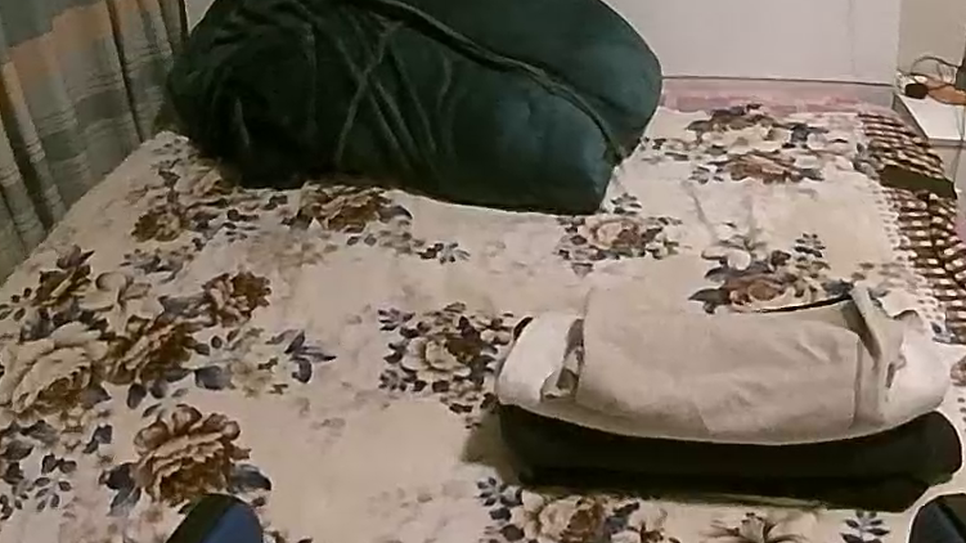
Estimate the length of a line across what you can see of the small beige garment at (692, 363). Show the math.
Actual size ≈ 31.8 cm
Opposite edges: (581, 362), (896, 365)
Apparent size = sqrt((896 - 581)^2 + (365 - 362)^2) = 315 px
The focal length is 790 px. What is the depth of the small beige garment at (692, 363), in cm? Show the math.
Distance from the camera = focal length * actual size / apparent size = 790 * 31.8 / 315 = 79.8 cm
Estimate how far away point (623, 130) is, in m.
1.450
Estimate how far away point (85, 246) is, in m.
1.258
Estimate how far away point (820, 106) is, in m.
1.674
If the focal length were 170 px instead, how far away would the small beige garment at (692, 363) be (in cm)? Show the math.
Distance from the camera = focal length * actual size / apparent size = 170 * 31.8 / 315 = 17.2 cm
